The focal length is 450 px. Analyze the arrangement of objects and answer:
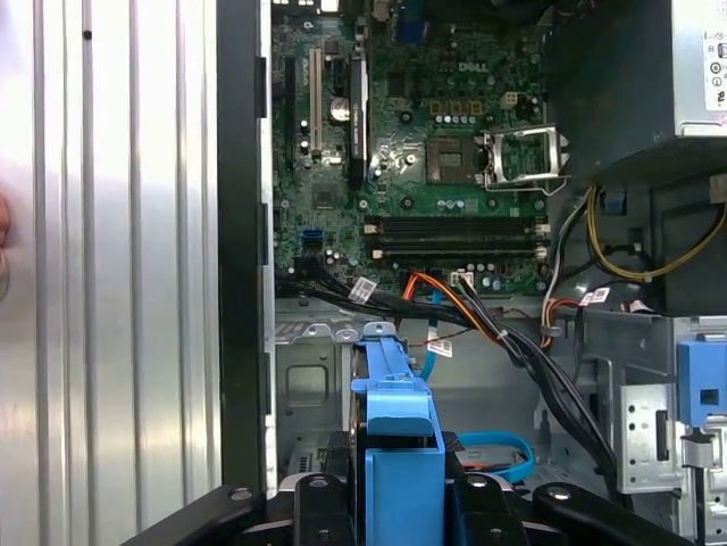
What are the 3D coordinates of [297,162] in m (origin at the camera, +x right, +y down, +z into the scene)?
(-0.055, -0.100, 0.382)

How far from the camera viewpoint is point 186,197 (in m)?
0.392

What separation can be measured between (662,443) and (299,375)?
26.7 cm

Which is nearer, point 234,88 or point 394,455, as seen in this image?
point 394,455

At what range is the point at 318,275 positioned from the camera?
33.9 centimetres

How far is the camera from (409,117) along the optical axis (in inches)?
15.33

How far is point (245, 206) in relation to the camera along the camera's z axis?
0.224m

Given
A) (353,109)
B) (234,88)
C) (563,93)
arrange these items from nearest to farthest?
(234,88), (353,109), (563,93)

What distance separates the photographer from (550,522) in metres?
0.108

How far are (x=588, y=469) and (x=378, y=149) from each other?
0.310 meters

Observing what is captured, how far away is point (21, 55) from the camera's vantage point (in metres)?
0.385

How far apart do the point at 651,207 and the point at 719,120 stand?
0.167 meters

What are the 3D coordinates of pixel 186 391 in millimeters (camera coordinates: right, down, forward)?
(-151, 97, 389)

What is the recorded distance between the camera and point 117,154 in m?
0.389

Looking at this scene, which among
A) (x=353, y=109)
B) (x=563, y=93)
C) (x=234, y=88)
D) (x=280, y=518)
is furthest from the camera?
(x=563, y=93)

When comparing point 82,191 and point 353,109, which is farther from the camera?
point 82,191

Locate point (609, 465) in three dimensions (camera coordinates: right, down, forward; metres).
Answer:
(0.155, 0.116, 0.279)

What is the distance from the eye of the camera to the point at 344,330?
0.244 metres

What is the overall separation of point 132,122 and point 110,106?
0.076 feet

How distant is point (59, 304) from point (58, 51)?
22.0 cm

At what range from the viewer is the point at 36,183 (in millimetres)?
383

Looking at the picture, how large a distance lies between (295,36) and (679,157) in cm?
31.1
